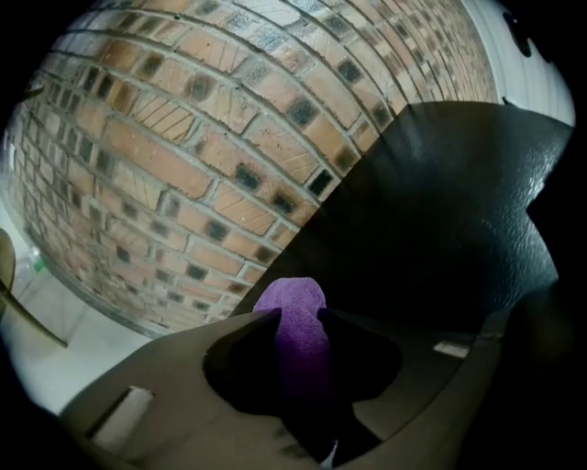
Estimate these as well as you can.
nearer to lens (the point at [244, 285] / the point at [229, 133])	The point at [229, 133]
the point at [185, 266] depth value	24.8 centimetres
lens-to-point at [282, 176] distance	21.4 centimetres
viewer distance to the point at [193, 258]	24.4 centimetres
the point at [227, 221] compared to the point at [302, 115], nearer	The point at [302, 115]
